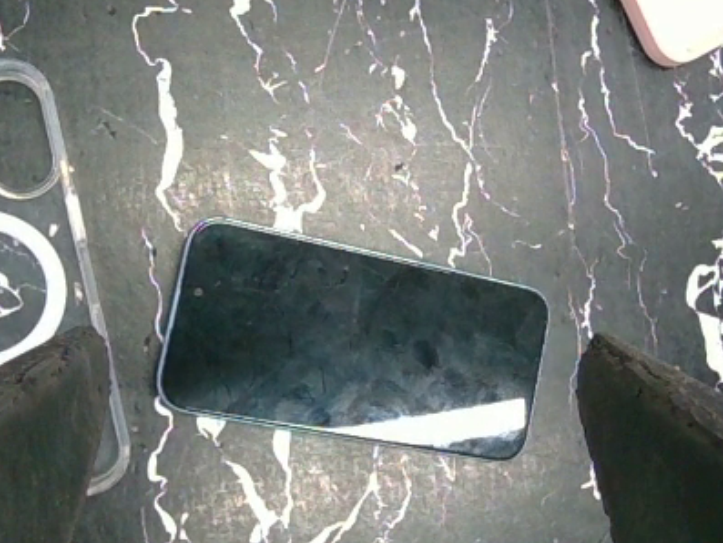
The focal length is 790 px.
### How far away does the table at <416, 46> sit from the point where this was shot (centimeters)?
31.5

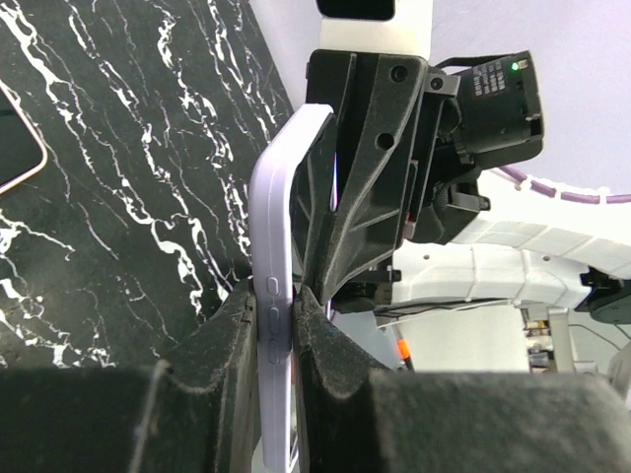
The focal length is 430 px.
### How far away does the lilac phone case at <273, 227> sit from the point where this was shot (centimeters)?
11.8

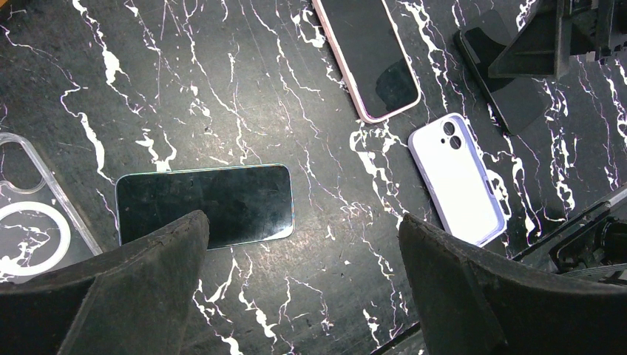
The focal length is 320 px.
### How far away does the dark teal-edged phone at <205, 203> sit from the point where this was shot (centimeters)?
27.6

